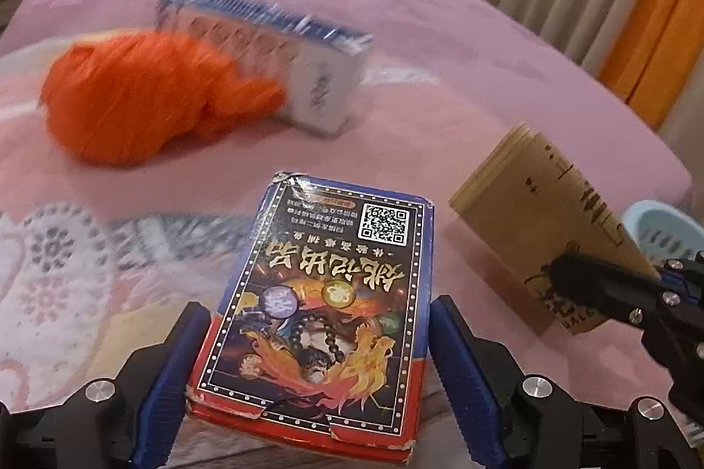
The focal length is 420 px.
white-and-blue carton pixel - 279,61
the crumpled orange plastic bag at 137,101 distance from viewpoint - 0.18 meters
